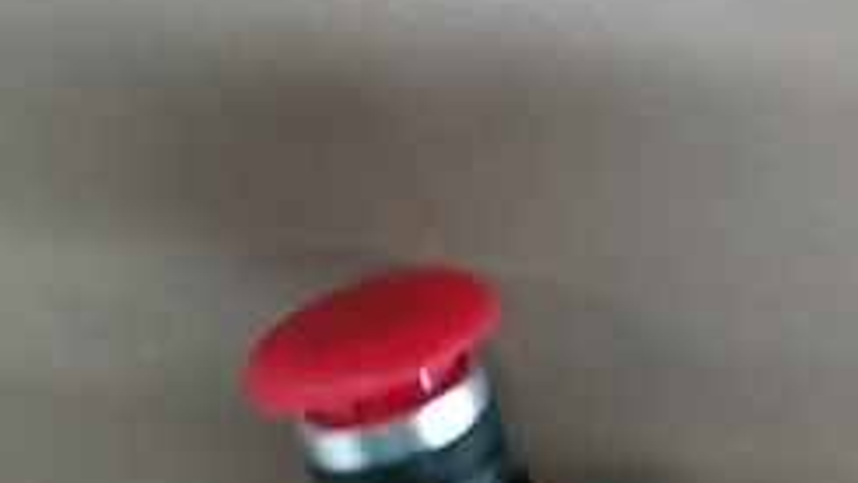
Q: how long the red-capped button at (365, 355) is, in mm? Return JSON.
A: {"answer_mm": 39}
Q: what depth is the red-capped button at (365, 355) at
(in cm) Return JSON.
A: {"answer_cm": 19.5}
